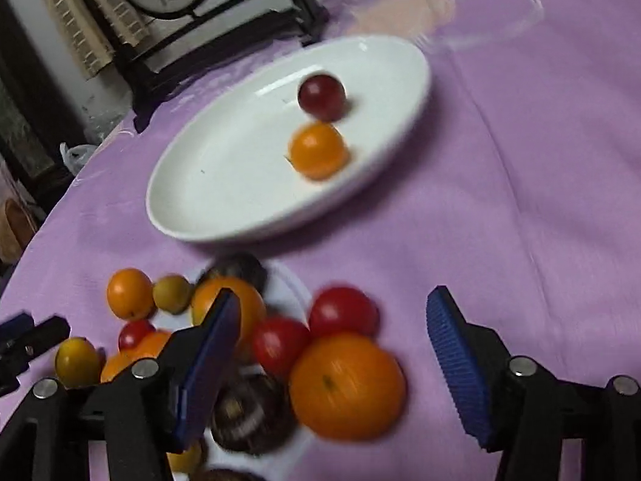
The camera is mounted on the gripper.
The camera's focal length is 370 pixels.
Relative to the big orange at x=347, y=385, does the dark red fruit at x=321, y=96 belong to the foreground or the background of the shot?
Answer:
the background
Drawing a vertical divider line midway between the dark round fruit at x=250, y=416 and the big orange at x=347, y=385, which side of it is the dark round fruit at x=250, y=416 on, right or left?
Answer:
left
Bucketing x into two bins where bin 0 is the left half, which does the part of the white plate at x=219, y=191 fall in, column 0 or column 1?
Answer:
column 0
